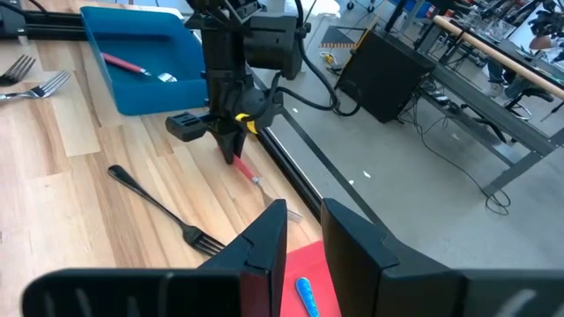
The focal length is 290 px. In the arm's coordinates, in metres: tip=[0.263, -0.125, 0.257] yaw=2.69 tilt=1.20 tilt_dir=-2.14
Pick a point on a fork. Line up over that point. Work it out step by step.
Fork: pixel (196, 238)
Going straight down, the gripper lands: below the picture
Gap right in the picture ≈ -0.040 m
Gap up in the picture ≈ 0.133 m
Picture right, in the arm's axes = (cos(yaw), sin(yaw)) = (cos(2.69), sin(2.69)) = (-0.900, 0.436)
Picture up, in the arm's axes = (-sin(yaw), cos(yaw)) = (-0.436, -0.900)
Move = gap right * picture right + gap up * picture up = -0.040 * (-0.900, 0.436) + 0.133 * (-0.436, -0.900) = (-0.022, -0.137) m
Goal = tip + move = (0.263, -0.125) + (-0.022, -0.137) = (0.241, -0.262) m
Length of the move = sqrt((-0.022)^2 + (-0.137)^2) = 0.139 m
Lined up to begin with (within 0.02 m)? 0.139 >= 0.02, so no
